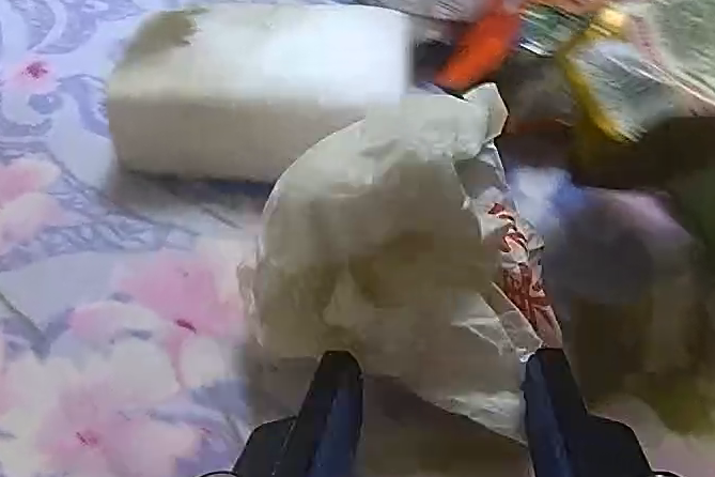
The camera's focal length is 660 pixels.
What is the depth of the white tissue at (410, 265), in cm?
12.1
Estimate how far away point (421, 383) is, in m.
0.119
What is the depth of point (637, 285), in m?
0.166
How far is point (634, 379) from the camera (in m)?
0.148
